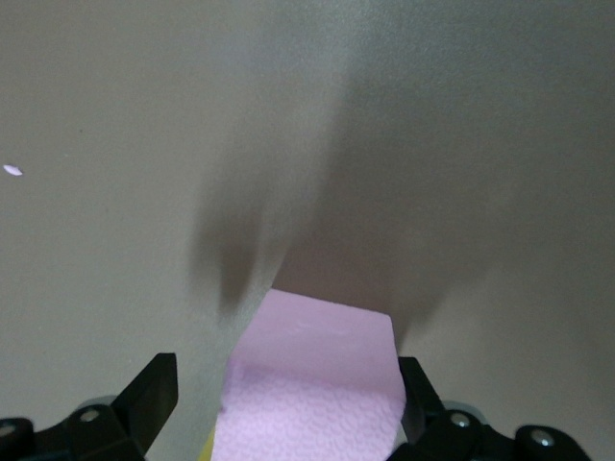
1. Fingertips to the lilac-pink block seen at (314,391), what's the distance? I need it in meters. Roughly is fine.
Approximately 0.05 m
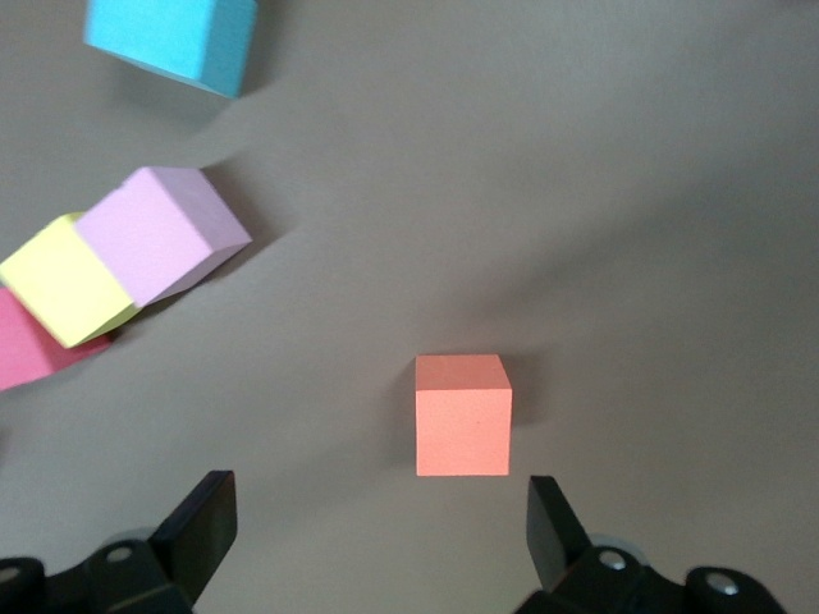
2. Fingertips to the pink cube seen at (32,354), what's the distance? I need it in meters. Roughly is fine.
Approximately 0.27 m
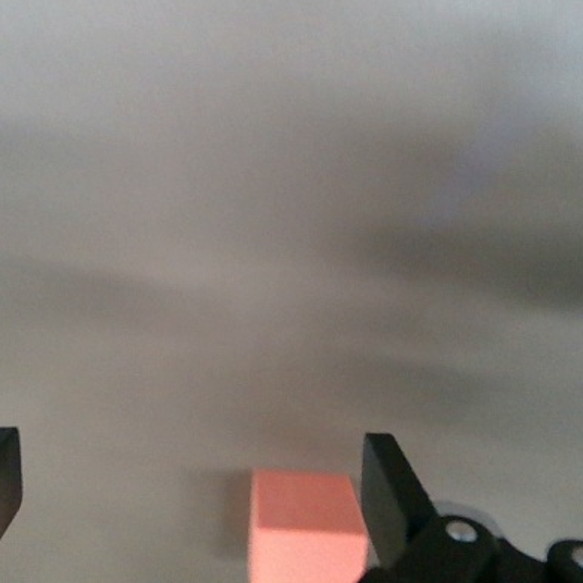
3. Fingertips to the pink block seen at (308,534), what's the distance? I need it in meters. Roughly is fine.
Approximately 0.19 m
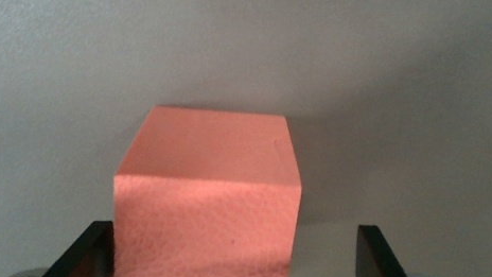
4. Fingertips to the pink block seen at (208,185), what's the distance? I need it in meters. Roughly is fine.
Approximately 0.05 m
